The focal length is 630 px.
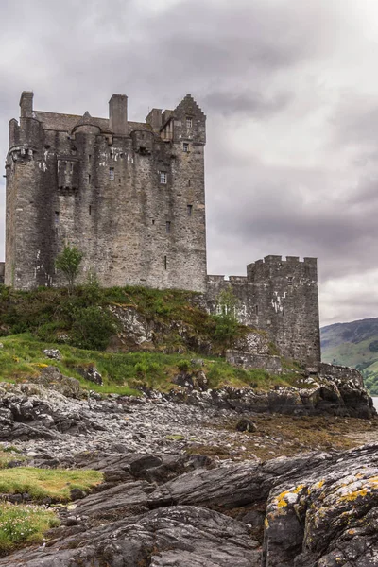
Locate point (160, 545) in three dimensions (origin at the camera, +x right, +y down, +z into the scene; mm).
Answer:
(-442, 4021, 9719)

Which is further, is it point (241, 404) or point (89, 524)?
point (241, 404)

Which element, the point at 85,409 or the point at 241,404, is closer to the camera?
the point at 85,409

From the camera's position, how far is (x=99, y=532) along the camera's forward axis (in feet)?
35.0

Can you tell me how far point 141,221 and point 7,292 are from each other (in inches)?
513

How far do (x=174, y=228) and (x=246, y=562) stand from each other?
4749 cm

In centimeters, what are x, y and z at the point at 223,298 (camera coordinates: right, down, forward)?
(293, 125, 5388)

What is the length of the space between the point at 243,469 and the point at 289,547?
12.6 feet

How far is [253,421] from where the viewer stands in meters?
34.8

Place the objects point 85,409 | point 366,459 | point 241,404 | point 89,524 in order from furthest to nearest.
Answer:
point 241,404 > point 85,409 > point 89,524 > point 366,459

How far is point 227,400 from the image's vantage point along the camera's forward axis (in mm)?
40344

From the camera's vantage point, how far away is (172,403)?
37.2 meters

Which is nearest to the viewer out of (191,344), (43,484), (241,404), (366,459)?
(366,459)

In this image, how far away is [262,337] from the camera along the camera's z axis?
52.6 m

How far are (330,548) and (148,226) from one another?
158ft

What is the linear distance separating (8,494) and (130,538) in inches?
204

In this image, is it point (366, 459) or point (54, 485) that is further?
point (54, 485)

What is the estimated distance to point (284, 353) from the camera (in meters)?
56.3

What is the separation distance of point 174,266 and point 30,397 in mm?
28111

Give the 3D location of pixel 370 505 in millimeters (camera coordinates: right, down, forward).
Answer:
(2343, 2855, 8164)

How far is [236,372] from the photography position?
44.0 meters

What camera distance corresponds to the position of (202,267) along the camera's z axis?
56.0 meters

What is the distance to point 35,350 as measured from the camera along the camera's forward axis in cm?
3928
